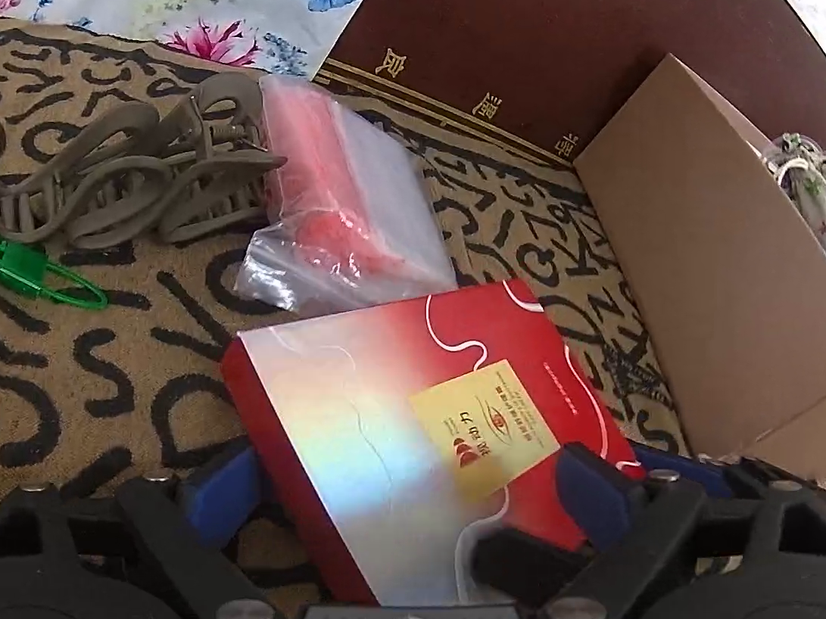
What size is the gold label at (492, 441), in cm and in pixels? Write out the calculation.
Real size ≈ 3.4 cm
Endpoints: (455, 377), (514, 477)
Apparent size = √((514 - 455)² + (477 - 377)²) = 116 px
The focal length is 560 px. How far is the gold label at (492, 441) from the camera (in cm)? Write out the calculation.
Distance = focal length × real size / apparent size = 560 × 3.4 / 116 = 16.4 cm
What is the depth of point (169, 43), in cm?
28.8
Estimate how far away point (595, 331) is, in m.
0.29
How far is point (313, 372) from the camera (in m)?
0.14
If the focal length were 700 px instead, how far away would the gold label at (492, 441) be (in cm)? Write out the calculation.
Distance = focal length × real size / apparent size = 700 × 3.4 / 116 = 20.5 cm
